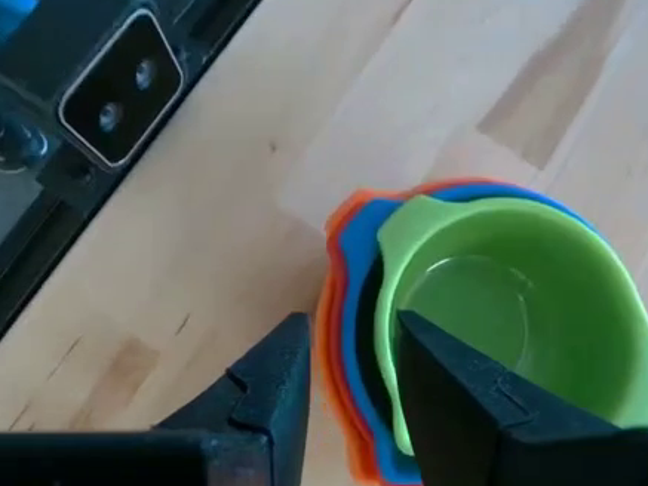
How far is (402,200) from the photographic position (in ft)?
0.410

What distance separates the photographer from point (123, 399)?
0.167 m

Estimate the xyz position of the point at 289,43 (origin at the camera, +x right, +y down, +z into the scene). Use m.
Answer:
(-0.014, -0.081, 0.195)

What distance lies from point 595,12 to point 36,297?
9.94 inches

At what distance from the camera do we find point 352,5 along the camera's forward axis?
0.656 ft

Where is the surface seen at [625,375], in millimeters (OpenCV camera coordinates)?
(74, 33, 119)

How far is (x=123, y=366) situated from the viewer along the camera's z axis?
168mm

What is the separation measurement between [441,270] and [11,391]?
15.3 cm

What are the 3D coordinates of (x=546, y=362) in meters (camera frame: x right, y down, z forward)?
(0.062, 0.034, 0.136)

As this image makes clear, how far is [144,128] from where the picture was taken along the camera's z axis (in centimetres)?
16.9

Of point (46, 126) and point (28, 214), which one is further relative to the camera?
point (28, 214)

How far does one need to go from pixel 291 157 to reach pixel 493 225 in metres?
0.088

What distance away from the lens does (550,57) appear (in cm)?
20.2

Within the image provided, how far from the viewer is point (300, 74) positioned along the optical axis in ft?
0.633

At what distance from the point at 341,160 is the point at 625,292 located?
0.105 meters

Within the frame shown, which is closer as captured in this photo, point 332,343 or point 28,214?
point 332,343

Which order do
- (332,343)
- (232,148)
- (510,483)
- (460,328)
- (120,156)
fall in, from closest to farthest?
(510,483) → (332,343) → (460,328) → (120,156) → (232,148)

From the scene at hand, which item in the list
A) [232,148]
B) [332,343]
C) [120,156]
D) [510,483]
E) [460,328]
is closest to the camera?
[510,483]

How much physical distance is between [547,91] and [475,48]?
35 millimetres

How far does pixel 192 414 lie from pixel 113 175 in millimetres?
141

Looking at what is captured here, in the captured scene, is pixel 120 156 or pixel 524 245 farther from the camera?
pixel 120 156

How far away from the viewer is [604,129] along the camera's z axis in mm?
197

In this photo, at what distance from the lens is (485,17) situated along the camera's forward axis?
203 millimetres
